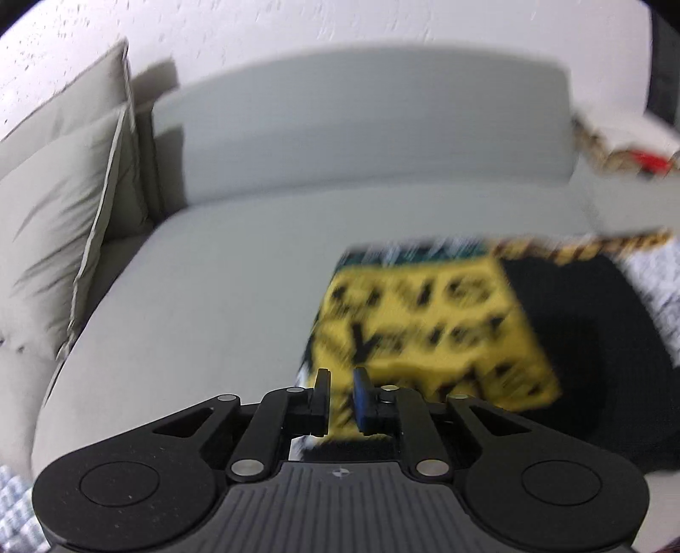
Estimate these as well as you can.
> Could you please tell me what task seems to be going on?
Possibly picking up or folding cloth
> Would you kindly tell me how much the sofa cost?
Sorry, the photo can't show that
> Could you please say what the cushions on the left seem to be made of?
They seem to be made of fabric.
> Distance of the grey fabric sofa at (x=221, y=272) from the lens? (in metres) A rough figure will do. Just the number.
0.39
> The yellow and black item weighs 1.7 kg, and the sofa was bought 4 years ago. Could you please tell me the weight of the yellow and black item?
The yellow and black item weighs 1.7 kg.
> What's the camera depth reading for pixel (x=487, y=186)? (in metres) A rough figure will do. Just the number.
0.46
